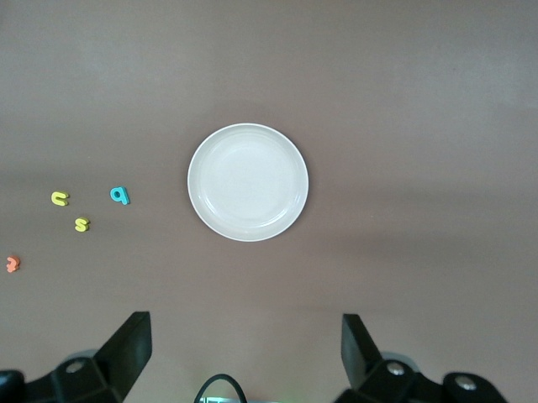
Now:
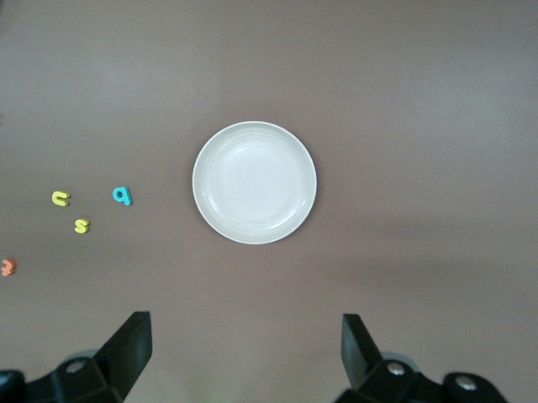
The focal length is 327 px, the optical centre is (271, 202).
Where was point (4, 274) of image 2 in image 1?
[9, 270]
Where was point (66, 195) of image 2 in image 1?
[65, 195]
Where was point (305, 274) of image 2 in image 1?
[298, 269]
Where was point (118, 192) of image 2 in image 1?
[116, 192]
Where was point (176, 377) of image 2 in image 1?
[177, 364]
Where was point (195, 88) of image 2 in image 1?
[188, 90]
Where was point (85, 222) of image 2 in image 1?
[85, 221]
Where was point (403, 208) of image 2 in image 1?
[393, 205]
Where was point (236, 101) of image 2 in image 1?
[229, 102]
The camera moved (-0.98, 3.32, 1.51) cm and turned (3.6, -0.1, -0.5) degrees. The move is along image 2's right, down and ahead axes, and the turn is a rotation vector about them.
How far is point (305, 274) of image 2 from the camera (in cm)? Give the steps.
Same point in image 1: (298, 269)
Lens distortion: small
Without the rotation = (298, 269) rotated by (-3.6, 0.1, 0.5) degrees = (298, 291)
Parallax in y = 291 − 274 = 17 px
Pixels from centre = 291 − 202 = 89 px
Depth = (focal length × move down − pixels from centre × move ahead) / parallax = (327 × 3.32 − 89 × 1.51) / 17 = (1085.64 − 134.39) / 17 = 951.25 / 17 = 56.0 cm
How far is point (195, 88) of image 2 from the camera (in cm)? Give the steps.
Same point in image 1: (188, 90)
Lens distortion: small
Without the rotation = (188, 90) rotated by (-3.6, 0.1, 0.5) degrees = (191, 112)
Parallax in y = 112 − 88 = 24 px
Pixels from centre = 112 − 202 = -90 px
Depth = (focal length × move down − pixels from centre × move ahead) / parallax = (327 × 3.32 − (-90) × 1.51) / 24 = (1085.64 − (-135.9)) / 24 = 1221.54 / 24 = 50.9 cm
